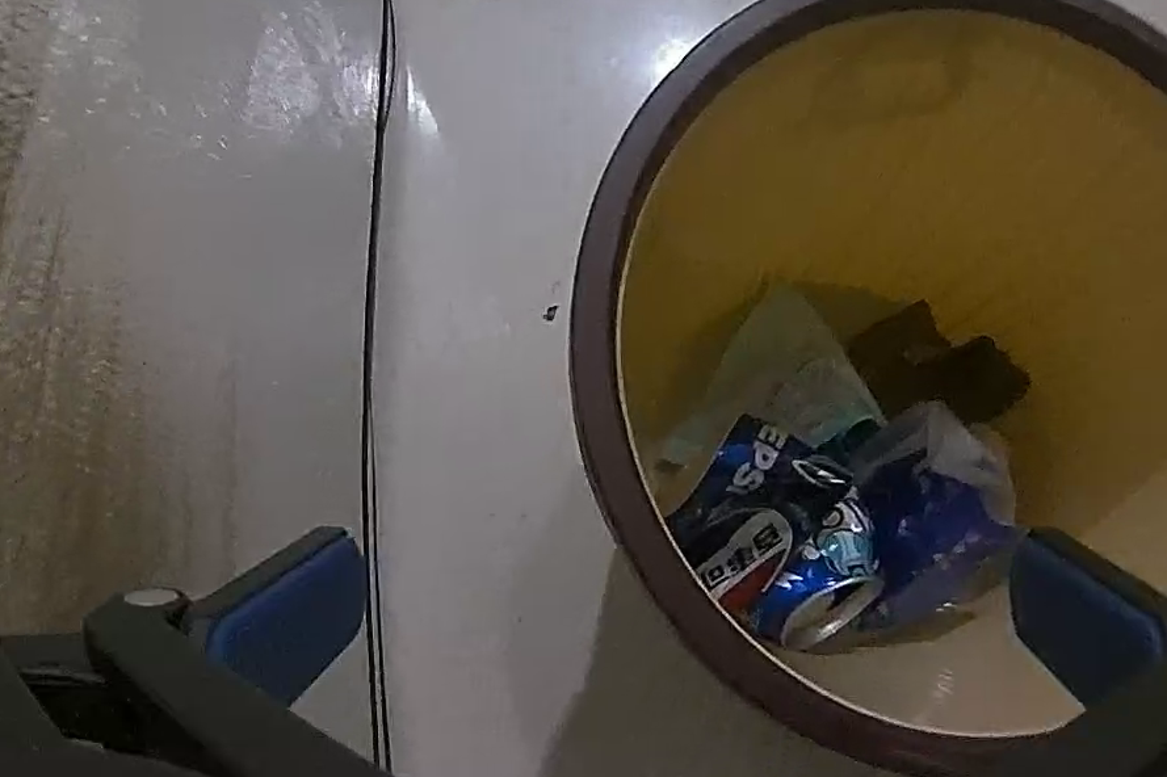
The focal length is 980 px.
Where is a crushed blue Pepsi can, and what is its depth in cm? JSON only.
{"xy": [772, 528], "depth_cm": 43.2}
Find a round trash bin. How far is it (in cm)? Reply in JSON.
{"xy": [985, 142], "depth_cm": 37.5}
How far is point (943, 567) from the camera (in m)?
0.422
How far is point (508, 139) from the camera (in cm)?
55.0
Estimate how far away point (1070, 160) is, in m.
0.362
